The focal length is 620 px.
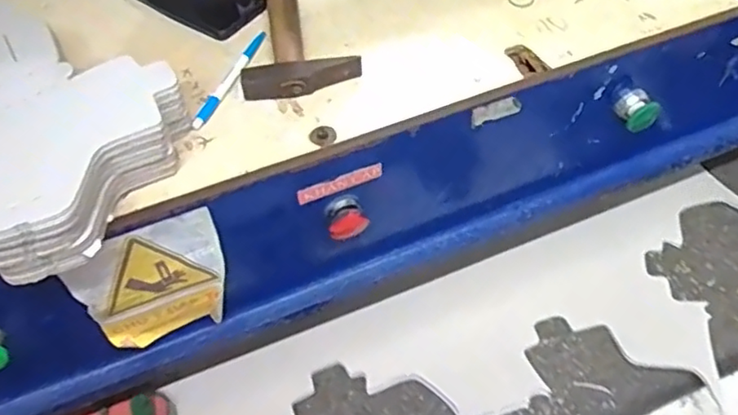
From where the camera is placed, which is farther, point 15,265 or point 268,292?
point 268,292

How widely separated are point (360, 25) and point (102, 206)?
0.307 m

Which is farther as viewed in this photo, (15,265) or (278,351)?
(278,351)

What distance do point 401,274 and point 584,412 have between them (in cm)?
24.5

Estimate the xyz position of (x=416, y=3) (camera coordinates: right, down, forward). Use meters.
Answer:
(0.049, -0.214, 0.633)

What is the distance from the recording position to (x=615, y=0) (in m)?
0.639

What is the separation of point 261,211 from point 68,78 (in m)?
0.198

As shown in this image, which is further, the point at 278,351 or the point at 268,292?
the point at 278,351

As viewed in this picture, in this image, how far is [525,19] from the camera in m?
0.626

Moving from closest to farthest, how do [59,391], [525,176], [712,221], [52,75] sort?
[52,75], [59,391], [525,176], [712,221]

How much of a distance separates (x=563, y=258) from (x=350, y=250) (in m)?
0.300

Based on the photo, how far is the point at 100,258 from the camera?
495mm

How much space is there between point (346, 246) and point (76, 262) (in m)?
0.265

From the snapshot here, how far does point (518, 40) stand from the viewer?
1.999 ft

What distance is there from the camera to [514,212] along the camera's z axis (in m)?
0.709

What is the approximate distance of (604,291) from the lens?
76.2cm

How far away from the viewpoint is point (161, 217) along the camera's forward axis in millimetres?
489

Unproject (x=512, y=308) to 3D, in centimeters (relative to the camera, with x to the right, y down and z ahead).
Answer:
(17.1, 11.9, 75.4)

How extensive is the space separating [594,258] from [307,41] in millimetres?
446

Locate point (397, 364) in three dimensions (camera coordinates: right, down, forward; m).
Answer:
(0.032, 0.175, 0.716)

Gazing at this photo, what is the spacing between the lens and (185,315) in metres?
0.611

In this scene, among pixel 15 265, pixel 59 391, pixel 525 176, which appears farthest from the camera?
pixel 525 176

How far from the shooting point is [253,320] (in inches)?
25.09
